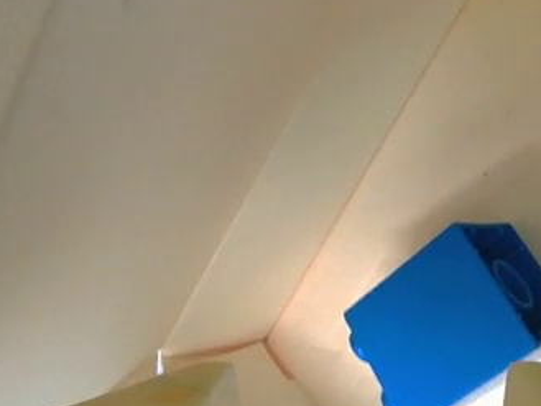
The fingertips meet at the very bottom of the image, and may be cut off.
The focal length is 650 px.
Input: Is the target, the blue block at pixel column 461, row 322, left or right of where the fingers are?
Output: right
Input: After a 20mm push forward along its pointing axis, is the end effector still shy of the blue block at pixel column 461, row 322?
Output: yes
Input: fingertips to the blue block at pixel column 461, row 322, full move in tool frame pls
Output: right: 20mm, then down: 22mm, then forward: 42mm
